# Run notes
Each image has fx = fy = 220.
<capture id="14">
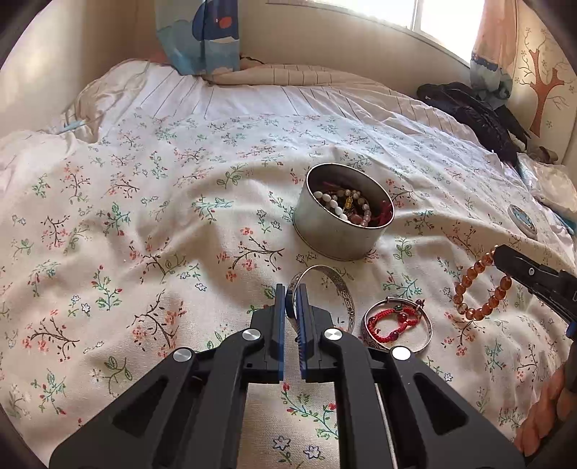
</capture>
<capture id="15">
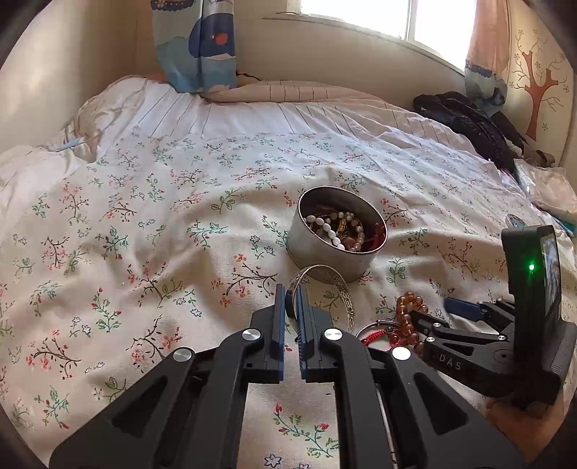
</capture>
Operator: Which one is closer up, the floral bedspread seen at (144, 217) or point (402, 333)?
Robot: Measured from the camera, the closer of the floral bedspread seen at (144, 217) and point (402, 333) is point (402, 333).
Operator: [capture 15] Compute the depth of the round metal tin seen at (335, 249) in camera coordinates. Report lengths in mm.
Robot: Measured from the camera, the round metal tin seen at (335, 249) is 185 millimetres away.
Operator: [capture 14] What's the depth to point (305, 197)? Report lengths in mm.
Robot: In camera coordinates, point (305, 197) has a depth of 208 millimetres.
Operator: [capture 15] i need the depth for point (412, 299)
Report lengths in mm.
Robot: The distance between the lens and point (412, 299) is 193 millimetres.
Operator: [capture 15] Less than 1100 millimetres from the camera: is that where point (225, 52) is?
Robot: yep
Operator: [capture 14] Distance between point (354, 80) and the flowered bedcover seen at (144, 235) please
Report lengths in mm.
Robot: Point (354, 80) and the flowered bedcover seen at (144, 235) sit about 908 millimetres from each other.
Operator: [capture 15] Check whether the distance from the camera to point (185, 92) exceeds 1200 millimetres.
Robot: nope
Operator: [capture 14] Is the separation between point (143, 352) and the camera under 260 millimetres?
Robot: yep
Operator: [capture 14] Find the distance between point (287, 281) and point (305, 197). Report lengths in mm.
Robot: The 3D distance between point (287, 281) and point (305, 197) comes to 81 millimetres.
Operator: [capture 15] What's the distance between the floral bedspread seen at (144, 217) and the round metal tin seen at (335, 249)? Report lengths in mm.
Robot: The real-world distance between the floral bedspread seen at (144, 217) and the round metal tin seen at (335, 249) is approximately 246 millimetres.
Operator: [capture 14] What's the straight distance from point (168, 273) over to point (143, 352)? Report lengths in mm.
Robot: The vector from point (168, 273) to point (143, 352) has a length of 84 millimetres.
